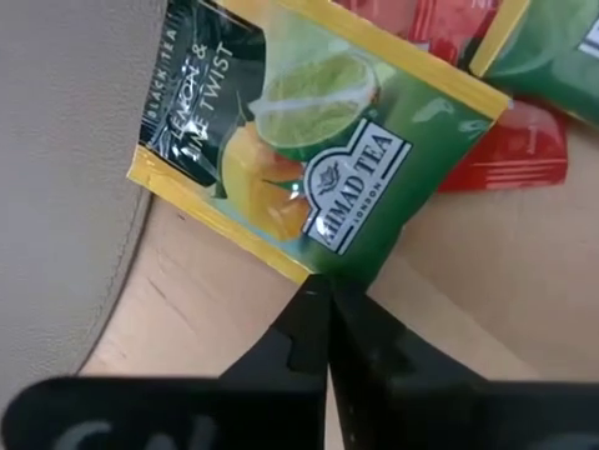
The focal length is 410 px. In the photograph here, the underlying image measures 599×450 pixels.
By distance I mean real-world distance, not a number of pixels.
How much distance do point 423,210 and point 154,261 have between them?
0.080 metres

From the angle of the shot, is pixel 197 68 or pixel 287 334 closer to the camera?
pixel 287 334

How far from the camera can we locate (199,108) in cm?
9.8

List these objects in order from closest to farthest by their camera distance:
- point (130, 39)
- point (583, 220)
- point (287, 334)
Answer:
point (287, 334) < point (583, 220) < point (130, 39)

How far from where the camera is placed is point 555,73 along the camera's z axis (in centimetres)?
7.9

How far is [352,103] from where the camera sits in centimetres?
8.5

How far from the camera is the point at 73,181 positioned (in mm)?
127

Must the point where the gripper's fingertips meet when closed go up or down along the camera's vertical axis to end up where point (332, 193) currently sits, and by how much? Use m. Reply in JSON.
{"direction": "up", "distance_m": 0.026}

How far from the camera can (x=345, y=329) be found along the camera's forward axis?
78 mm

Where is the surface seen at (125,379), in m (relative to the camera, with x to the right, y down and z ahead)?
(-0.015, 0.013, 0.035)

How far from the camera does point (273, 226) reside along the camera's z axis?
0.101 meters

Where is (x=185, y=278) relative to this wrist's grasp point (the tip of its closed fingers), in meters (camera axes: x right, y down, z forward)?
(-0.041, -0.002, 0.012)

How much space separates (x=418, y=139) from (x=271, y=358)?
0.052 m

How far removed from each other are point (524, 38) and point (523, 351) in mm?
70

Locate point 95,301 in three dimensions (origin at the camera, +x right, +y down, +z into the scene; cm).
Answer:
(-6.7, 2.5, 13.1)

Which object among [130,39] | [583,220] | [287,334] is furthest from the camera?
[130,39]

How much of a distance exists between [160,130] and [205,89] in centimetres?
1.8

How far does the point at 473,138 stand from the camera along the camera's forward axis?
0.082 meters

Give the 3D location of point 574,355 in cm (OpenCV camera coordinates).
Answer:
(6.4, 3.0, 9.5)

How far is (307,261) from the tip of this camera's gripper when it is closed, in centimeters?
1.3

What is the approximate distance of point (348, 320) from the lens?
7.6 cm

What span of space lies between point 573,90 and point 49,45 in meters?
0.141

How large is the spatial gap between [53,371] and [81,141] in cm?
8.2

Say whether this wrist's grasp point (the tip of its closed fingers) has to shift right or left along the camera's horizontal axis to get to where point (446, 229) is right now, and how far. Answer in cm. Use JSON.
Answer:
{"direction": "right", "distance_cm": 2.8}

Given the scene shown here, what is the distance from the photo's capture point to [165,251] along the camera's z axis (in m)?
0.122

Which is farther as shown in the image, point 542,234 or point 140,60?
point 140,60
